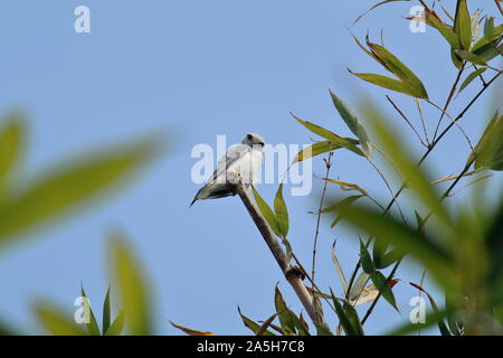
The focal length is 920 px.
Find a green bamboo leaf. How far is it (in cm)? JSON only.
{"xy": [408, 168], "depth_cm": 120.3}
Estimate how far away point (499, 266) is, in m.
1.231
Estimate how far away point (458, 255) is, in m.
1.236
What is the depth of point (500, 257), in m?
1.229
